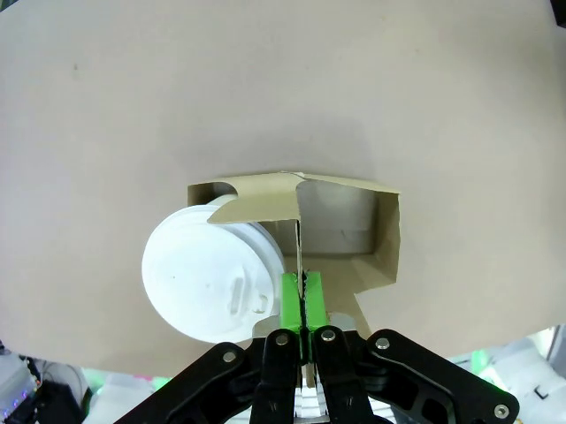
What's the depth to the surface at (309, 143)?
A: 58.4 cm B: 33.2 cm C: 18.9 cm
B
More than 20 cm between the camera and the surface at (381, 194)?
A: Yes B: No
A
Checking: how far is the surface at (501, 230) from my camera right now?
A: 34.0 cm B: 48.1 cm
A
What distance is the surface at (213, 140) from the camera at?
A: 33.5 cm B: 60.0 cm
A
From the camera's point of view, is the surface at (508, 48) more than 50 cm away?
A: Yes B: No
B
